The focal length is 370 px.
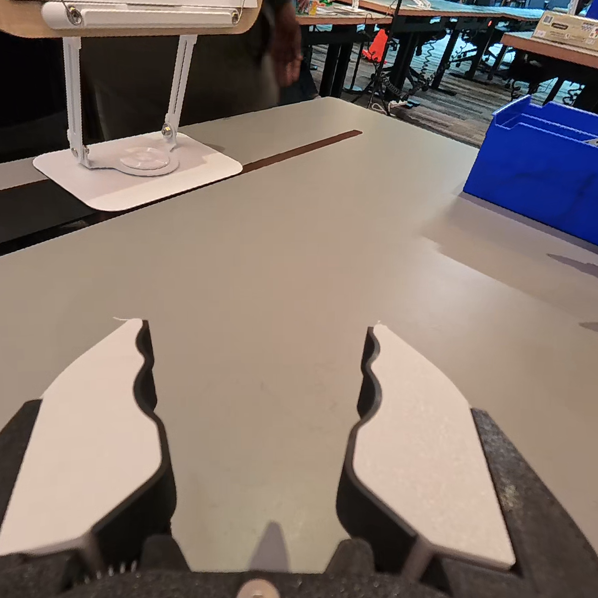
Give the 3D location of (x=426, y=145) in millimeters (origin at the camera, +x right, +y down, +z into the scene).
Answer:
(231, -272, 766)

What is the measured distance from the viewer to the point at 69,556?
0.049 meters

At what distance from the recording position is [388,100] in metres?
4.196

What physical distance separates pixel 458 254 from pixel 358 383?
25.7 centimetres

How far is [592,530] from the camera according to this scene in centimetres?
22.6

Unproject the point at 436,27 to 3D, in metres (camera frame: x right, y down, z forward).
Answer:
(1.158, -2.294, 3.749)

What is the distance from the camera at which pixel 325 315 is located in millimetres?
333

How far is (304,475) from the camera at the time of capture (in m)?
0.213

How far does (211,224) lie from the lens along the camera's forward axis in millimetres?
414

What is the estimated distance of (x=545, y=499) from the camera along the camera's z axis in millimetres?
68

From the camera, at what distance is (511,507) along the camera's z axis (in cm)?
6.6

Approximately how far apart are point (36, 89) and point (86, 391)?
1.115m

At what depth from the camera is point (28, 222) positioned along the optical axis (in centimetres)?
35.3

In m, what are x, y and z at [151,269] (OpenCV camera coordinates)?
(-0.137, -0.023, 0.334)

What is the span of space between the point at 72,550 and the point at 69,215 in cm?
40.3
